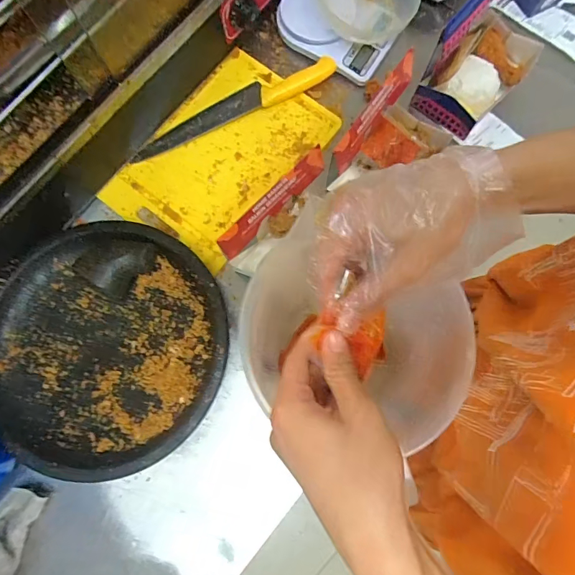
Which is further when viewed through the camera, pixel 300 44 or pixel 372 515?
pixel 300 44

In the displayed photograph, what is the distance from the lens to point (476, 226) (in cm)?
25.6

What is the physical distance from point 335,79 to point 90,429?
2.171 feet

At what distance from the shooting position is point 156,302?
1.952 ft

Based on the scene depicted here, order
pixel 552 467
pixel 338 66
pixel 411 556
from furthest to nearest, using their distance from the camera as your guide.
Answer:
pixel 338 66 > pixel 552 467 > pixel 411 556

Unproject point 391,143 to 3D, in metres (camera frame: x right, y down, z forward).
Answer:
(0.154, -0.214, 0.602)

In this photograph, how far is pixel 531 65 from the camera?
2.130 ft

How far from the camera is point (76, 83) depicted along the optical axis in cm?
54.3

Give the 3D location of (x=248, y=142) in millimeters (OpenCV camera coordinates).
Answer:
(-63, -234, 651)

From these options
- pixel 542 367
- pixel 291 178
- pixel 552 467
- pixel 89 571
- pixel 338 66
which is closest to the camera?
pixel 552 467

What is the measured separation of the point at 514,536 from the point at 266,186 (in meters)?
0.537

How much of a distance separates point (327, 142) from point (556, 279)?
443 mm

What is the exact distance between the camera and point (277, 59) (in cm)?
70.0

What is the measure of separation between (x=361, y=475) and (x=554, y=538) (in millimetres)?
105

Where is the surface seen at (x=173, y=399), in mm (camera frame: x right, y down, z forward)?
(-156, 154, 556)

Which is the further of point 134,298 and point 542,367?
point 134,298

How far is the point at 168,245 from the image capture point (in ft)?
1.909

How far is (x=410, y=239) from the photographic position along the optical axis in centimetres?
24.8

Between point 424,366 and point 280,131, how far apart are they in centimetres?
43.3

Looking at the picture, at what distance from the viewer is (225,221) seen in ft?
2.048

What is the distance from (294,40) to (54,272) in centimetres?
53.6

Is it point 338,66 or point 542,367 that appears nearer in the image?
point 542,367

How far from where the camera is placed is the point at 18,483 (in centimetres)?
55.5
